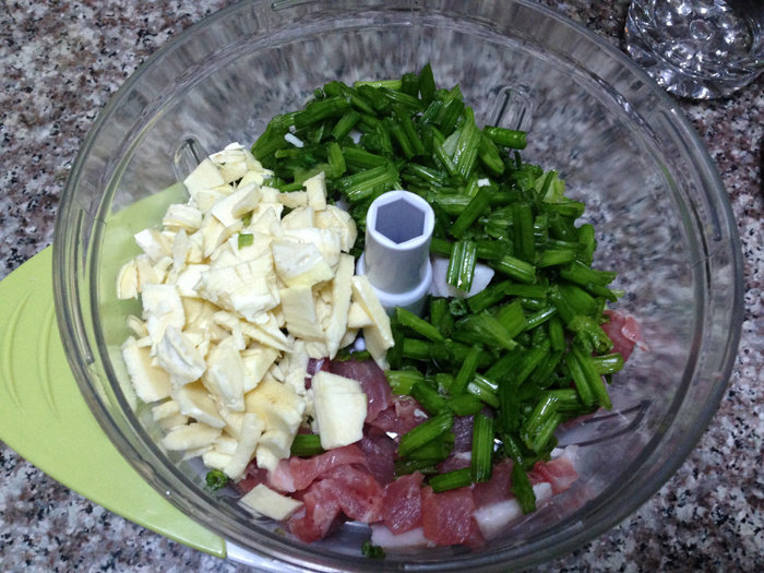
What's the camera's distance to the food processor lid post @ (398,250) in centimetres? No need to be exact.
24 cm.
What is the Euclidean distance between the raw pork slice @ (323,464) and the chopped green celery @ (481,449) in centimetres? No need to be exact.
5 cm.
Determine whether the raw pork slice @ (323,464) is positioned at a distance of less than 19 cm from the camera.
No.
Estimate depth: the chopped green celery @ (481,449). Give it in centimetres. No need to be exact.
25 cm.
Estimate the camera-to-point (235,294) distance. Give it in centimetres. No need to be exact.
24 cm.
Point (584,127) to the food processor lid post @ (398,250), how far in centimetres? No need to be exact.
10 cm.
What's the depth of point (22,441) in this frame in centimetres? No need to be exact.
26 cm.
